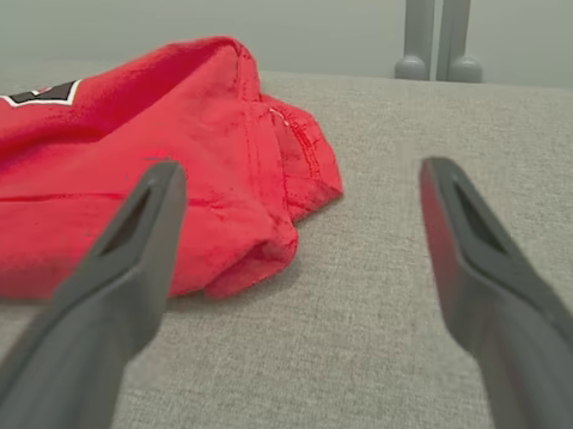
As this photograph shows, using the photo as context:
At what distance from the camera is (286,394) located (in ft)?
0.780

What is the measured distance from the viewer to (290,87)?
0.443 meters

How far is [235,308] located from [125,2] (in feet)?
2.137

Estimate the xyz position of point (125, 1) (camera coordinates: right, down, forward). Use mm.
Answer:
(-226, -296, 789)

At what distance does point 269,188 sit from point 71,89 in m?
0.132

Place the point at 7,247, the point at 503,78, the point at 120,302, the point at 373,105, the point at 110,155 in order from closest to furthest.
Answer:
1. the point at 120,302
2. the point at 7,247
3. the point at 110,155
4. the point at 373,105
5. the point at 503,78

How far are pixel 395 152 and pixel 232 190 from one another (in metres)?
0.122

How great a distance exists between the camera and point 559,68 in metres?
0.718

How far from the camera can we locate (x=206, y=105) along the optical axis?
0.348 m

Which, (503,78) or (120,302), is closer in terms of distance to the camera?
(120,302)

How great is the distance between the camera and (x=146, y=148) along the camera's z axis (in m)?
0.285

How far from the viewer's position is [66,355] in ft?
0.232

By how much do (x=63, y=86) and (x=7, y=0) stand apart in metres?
0.622

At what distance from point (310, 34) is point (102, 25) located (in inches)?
12.07

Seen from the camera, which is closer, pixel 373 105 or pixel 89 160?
pixel 89 160

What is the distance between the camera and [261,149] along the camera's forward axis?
31.9 cm

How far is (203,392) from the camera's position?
0.791ft

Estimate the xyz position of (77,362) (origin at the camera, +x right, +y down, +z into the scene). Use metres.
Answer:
(-0.024, 0.017, 0.071)

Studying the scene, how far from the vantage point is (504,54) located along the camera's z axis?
0.725 metres

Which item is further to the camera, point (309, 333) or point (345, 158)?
point (345, 158)

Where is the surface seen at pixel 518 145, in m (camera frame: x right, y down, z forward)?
(0.141, -0.042, 0.358)

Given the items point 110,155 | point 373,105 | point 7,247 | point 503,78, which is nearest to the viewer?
point 7,247

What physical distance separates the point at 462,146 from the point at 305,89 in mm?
132
